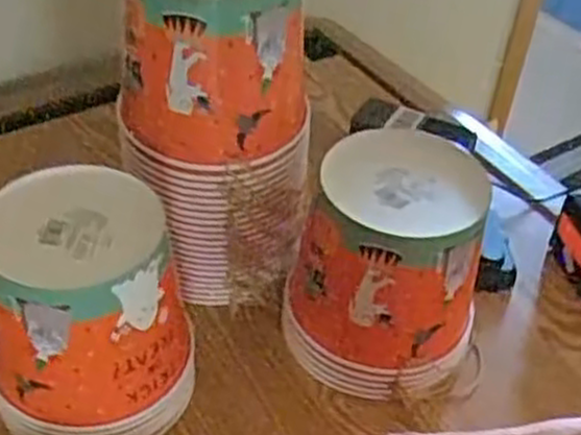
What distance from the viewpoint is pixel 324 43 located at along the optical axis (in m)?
1.076

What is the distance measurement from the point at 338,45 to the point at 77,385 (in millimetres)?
655

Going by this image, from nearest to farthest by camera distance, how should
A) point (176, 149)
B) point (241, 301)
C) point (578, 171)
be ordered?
point (176, 149)
point (241, 301)
point (578, 171)

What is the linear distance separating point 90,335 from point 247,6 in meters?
0.250

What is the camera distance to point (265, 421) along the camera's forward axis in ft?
2.198

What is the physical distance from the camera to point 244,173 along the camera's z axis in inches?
25.63

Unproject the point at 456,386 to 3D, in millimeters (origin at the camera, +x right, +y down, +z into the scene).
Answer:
(141, 144, 693)

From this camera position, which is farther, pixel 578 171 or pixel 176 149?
pixel 578 171

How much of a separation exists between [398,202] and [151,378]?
228 millimetres

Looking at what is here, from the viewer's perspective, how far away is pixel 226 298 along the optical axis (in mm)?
738

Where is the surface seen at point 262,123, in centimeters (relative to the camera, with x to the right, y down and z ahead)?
(-2.2, -7.2, 64.0)

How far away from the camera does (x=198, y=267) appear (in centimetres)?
71.8

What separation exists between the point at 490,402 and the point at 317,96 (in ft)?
1.548

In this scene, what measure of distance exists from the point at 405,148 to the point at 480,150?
1.021 feet

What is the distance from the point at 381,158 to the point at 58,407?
12.14 inches

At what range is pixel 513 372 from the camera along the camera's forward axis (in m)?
0.711

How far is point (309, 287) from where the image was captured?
2.136 ft

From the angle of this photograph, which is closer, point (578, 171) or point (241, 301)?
point (241, 301)

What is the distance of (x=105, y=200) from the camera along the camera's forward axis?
0.591 metres

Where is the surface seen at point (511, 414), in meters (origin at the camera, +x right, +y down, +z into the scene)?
(0.184, 0.164, 0.677)

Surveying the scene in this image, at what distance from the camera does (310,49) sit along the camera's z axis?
1.065 m

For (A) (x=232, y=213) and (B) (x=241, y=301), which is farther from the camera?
(B) (x=241, y=301)

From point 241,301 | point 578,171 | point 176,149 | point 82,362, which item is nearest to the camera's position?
point 82,362
